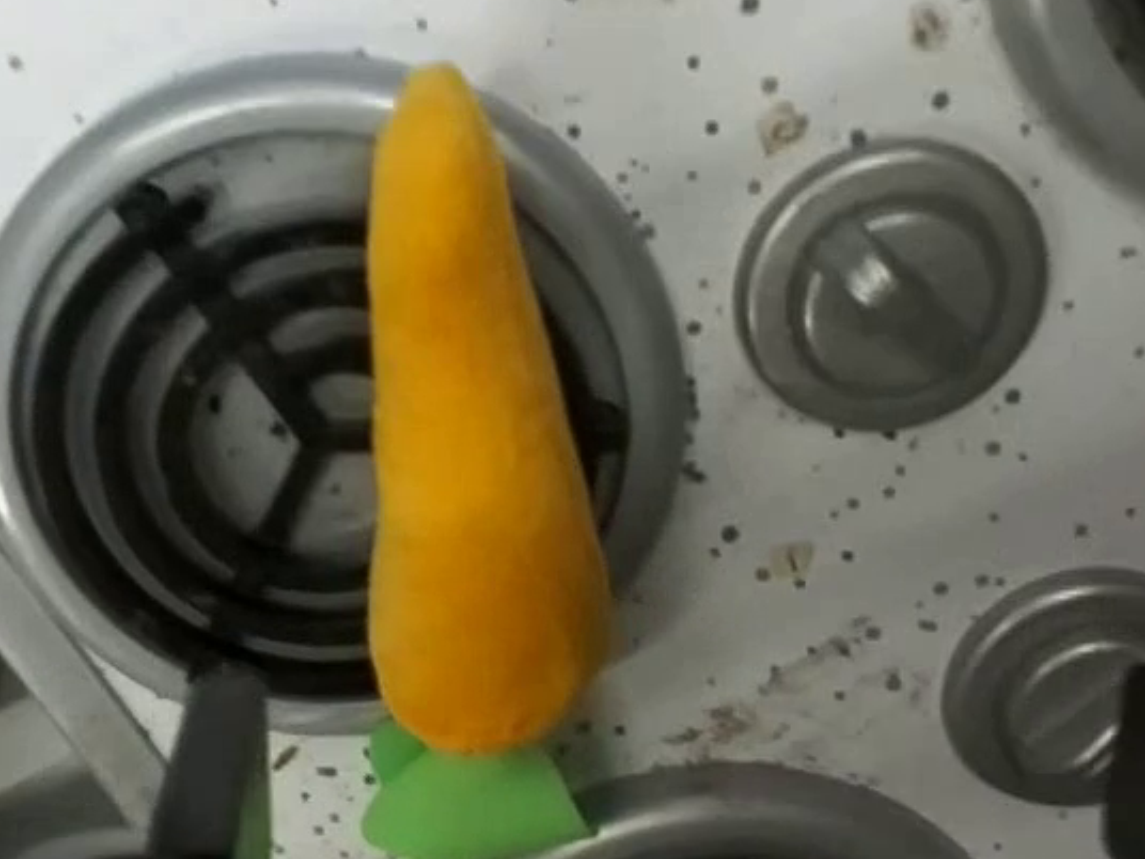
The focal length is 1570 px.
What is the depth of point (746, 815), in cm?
32.9
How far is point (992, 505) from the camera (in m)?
0.301
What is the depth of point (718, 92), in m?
0.272
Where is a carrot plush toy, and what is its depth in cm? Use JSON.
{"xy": [488, 571], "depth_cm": 25.9}
